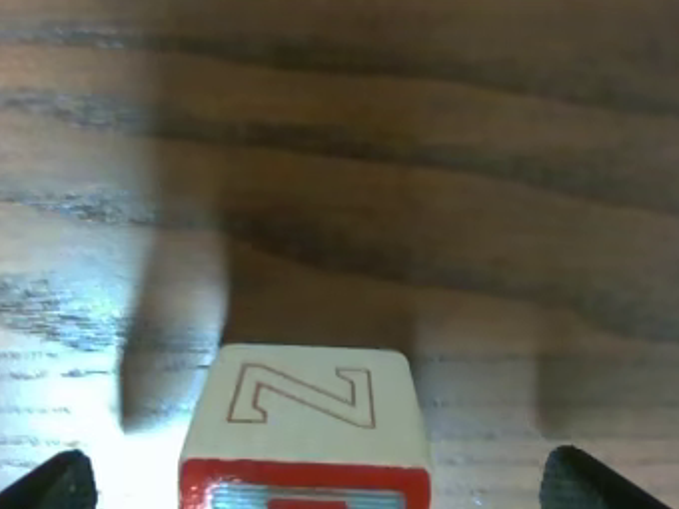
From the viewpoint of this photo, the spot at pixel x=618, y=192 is 0.095 m away.
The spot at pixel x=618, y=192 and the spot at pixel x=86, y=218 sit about 0.078 m from each other.
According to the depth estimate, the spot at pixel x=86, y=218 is 0.095 m from the camera.
